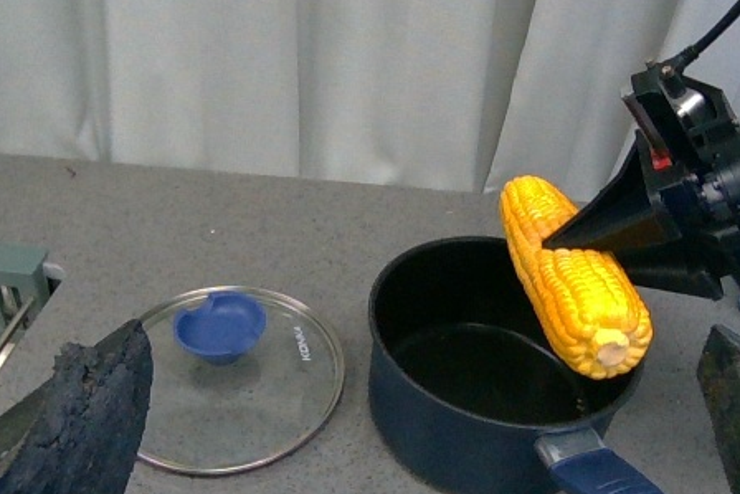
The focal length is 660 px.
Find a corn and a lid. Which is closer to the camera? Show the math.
Corn: pixel (593, 314), depth ~ 30.8 cm
Lid: pixel (225, 428), depth ~ 43.6 cm
Comparison: 30.8 < 43.6
Closer: corn
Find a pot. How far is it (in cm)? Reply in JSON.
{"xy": [435, 313], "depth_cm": 50.8}
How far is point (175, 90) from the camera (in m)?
0.673
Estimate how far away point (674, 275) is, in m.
0.330
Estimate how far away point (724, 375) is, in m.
0.093
